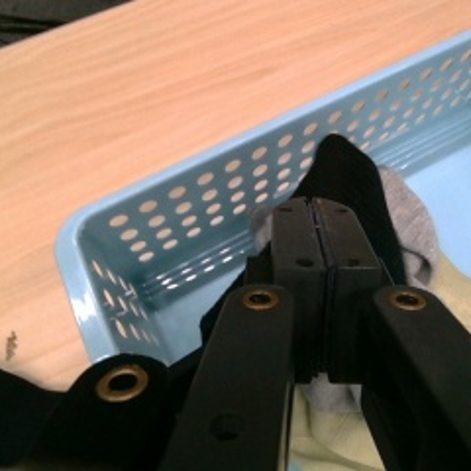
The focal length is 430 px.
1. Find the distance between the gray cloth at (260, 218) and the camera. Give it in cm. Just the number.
24.9
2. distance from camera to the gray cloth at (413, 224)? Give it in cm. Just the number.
25.3
